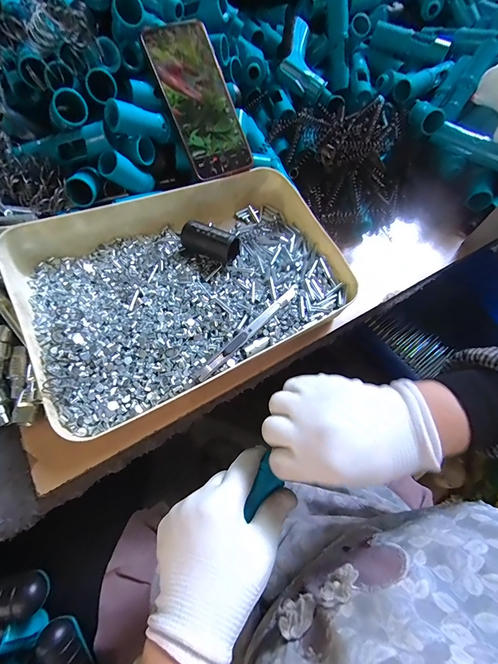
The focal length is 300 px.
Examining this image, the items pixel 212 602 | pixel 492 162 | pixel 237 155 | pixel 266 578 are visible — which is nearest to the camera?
pixel 212 602

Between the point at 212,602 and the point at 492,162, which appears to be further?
the point at 492,162

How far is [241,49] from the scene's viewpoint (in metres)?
0.438

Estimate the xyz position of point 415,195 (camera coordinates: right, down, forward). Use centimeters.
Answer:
(25.2, -20.6, 45.8)

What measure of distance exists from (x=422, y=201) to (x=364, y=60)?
0.256 m

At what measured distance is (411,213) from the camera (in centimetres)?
46.1

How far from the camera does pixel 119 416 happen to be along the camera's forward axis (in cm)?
26.0

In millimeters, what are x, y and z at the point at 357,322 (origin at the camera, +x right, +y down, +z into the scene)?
(135, -12, 376)

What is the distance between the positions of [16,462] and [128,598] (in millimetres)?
219

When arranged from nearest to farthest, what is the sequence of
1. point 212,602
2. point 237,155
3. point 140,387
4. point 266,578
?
point 212,602, point 266,578, point 140,387, point 237,155

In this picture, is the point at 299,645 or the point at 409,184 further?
the point at 409,184

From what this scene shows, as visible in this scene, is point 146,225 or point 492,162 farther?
point 492,162

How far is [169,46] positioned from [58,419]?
0.406 meters

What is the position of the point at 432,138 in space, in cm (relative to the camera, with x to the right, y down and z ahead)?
(26.0, -27.3, 42.7)

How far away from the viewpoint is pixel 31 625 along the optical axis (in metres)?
0.335

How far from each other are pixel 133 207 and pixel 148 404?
0.217 metres

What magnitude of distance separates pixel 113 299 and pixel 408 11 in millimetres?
791

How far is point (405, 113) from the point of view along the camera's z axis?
454mm

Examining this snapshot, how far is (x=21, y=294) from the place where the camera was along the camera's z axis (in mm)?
291

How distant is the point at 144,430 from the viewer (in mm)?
296

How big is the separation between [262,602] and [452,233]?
531 millimetres

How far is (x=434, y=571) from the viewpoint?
0.197m

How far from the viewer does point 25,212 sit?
0.993 feet
